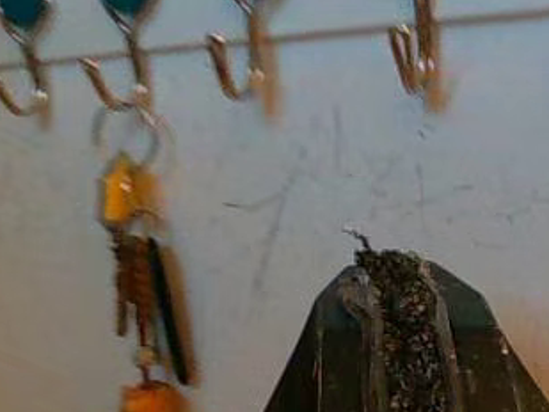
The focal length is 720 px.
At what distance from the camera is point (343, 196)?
0.477 ft

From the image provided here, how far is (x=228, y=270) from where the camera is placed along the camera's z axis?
16.6 centimetres

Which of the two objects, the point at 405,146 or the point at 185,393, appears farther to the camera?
the point at 185,393

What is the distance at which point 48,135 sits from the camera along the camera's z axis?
0.190 metres

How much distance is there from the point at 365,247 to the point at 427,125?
2.8 cm

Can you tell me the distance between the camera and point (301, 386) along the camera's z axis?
79mm

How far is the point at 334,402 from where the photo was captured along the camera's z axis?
0.247 feet

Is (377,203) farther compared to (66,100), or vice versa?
(66,100)

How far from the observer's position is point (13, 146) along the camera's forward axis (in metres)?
0.198

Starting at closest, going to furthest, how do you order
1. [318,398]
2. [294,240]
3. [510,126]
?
[318,398]
[510,126]
[294,240]

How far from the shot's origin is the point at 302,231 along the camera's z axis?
0.501 feet

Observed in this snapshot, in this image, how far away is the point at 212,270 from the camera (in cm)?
16.8

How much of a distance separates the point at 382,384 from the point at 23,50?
0.146m

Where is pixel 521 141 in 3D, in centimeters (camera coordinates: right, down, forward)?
(4.4, -1.2, 12.4)

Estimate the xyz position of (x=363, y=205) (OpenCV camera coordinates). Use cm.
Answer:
(1.8, 0.0, 14.3)

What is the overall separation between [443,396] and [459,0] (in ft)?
0.247

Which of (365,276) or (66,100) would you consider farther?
(66,100)

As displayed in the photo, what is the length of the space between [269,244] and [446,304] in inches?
2.85

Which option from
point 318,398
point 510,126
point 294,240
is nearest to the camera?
point 318,398

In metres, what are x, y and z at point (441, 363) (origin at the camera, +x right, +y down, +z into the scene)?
(0.019, 0.018, 0.080)

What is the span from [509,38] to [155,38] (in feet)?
0.260

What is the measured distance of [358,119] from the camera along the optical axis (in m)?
0.140
